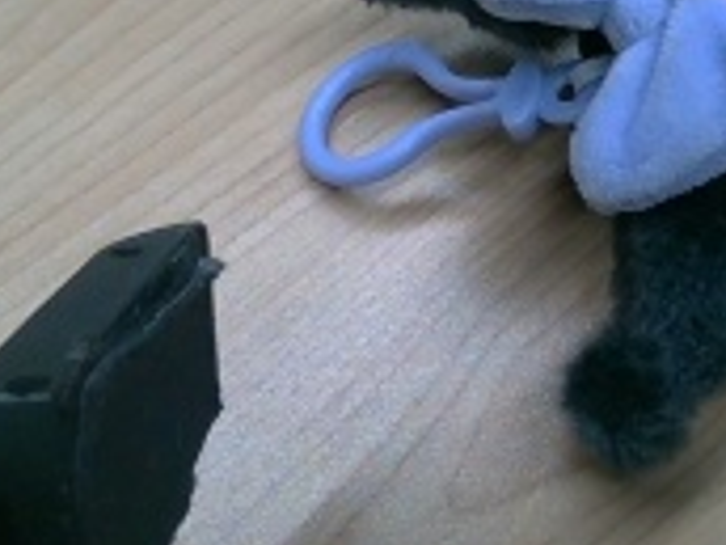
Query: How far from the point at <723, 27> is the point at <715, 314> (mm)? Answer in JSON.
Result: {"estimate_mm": 34}
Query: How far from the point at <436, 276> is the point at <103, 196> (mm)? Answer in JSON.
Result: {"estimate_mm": 57}
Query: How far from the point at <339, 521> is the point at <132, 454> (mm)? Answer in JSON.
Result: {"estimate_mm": 52}
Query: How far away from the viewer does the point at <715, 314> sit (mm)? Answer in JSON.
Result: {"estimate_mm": 109}
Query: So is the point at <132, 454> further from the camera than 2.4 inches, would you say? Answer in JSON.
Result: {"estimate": true}
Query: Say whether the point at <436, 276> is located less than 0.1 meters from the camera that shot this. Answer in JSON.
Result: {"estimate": false}
